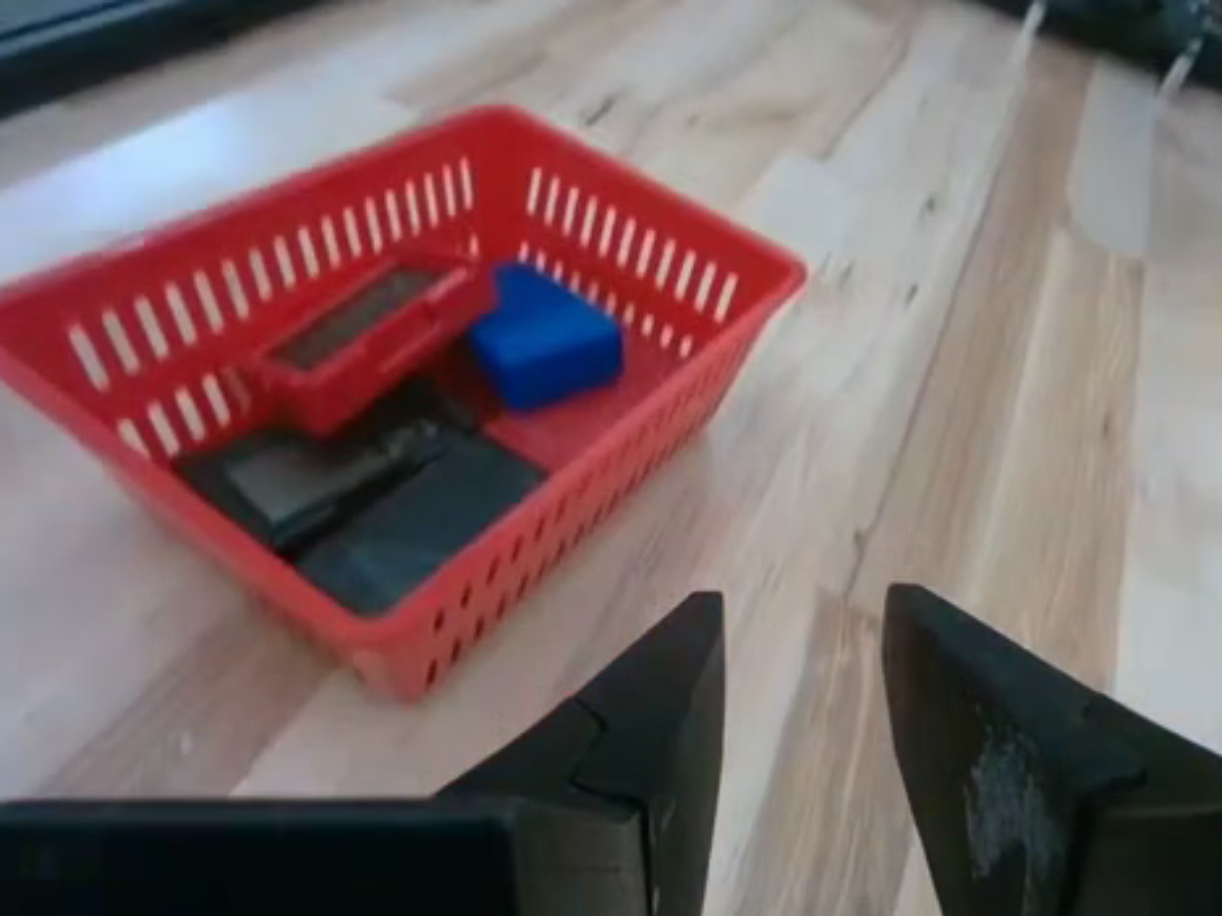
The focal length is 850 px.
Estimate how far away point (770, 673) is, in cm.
21.3
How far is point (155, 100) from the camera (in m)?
0.318
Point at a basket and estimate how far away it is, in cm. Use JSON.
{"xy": [121, 336], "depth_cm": 19.1}
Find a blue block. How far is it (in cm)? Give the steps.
Position in the image: (548, 341)
Edge pixels: (482, 319), (609, 382)
Apparent size = sqrt((609 - 482)^2 + (382 - 319)^2) = 142 px
Real size ≈ 3.8 cm
Depth = focal length * real size / apparent size = 850 * 3.8 / 142 = 22.7 cm
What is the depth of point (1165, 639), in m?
0.247
